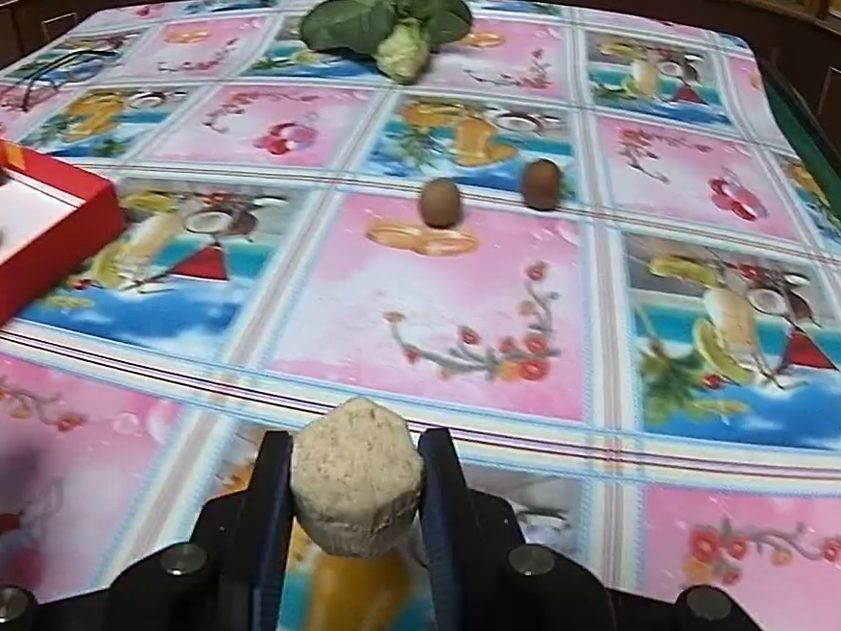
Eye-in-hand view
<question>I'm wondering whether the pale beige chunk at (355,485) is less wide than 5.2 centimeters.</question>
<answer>Yes</answer>
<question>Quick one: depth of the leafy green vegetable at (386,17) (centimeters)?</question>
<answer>41.4 centimeters</answer>
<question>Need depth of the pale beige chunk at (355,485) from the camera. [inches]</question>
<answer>4.1 inches</answer>
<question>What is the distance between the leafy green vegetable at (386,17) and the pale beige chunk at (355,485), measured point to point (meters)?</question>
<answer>0.400 meters</answer>
